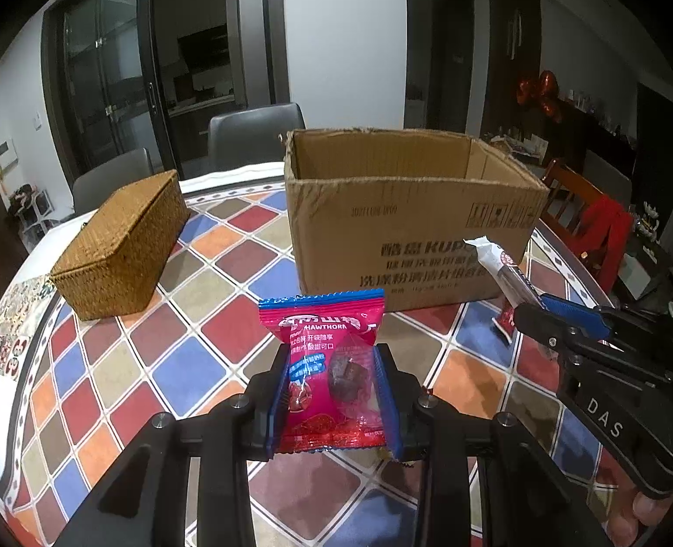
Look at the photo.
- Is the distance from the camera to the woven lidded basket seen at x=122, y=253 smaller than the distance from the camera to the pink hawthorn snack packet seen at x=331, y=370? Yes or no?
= no
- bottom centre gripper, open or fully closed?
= Partly open
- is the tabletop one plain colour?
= No, it has a multicoloured diamond tile pattern.
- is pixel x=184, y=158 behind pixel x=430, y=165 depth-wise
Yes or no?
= yes
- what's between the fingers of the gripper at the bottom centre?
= It has a pink hawthorn snack packet with a blue top edge between its fingers.
